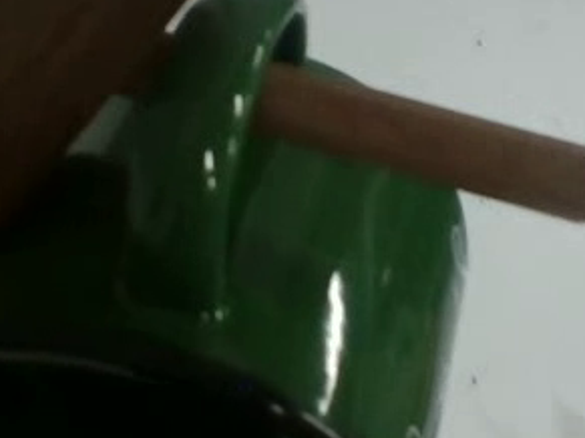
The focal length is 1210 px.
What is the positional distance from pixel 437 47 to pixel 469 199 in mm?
58

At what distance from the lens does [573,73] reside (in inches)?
17.98

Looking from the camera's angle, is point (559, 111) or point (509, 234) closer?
point (509, 234)

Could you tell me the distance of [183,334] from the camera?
0.16m

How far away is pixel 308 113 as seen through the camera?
0.15 meters

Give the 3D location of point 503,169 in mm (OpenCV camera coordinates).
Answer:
(25, -6, 147)

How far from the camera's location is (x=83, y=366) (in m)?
0.15

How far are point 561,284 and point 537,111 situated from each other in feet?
0.22

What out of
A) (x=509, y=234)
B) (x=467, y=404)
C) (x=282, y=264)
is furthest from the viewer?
(x=509, y=234)

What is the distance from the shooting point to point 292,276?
0.17m

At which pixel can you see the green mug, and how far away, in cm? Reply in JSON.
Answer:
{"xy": [322, 304], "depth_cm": 17.0}

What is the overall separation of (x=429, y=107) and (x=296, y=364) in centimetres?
3.9

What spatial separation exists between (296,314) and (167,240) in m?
0.02

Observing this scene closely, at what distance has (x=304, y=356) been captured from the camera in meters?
0.16

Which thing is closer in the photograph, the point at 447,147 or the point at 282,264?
the point at 447,147

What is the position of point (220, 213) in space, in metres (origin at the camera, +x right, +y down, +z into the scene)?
(-0.009, -0.001, 0.152)

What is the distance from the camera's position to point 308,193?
7.07 inches

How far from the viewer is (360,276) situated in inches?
7.02
